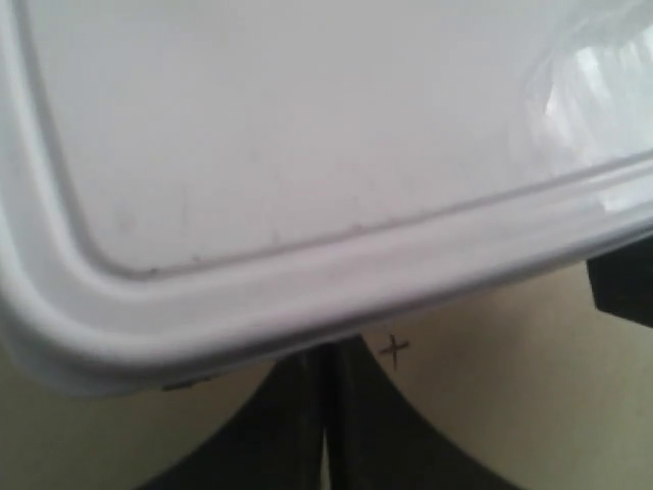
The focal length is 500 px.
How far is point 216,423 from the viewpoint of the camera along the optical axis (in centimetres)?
13.6

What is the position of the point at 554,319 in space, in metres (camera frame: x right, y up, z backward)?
(0.076, -0.032, -0.167)

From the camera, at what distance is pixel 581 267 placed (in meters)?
0.174

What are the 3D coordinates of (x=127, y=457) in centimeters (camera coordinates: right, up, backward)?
(-5.0, -6.0, -12.9)

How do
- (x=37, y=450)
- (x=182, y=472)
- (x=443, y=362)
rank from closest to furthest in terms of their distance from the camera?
(x=182, y=472)
(x=37, y=450)
(x=443, y=362)

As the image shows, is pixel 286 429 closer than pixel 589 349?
Yes

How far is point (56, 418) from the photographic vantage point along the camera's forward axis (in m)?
0.128

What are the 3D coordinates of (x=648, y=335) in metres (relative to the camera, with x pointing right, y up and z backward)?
(0.111, -0.039, -0.173)

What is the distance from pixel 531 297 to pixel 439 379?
43 mm

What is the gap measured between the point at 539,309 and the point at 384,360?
0.056 metres

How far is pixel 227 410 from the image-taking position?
0.137 metres

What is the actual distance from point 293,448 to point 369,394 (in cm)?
2.0

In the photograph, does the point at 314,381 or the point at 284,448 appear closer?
the point at 284,448

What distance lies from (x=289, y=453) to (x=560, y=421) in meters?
0.126

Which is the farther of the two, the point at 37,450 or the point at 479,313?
the point at 479,313

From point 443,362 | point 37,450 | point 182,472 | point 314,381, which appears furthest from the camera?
point 443,362

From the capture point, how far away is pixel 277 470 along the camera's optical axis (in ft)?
0.201

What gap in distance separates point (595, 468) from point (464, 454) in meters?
0.119

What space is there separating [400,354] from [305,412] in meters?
0.080

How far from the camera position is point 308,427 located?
0.240ft

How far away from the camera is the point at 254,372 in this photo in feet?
0.464

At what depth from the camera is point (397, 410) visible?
0.079 metres

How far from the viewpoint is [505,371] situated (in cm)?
15.8
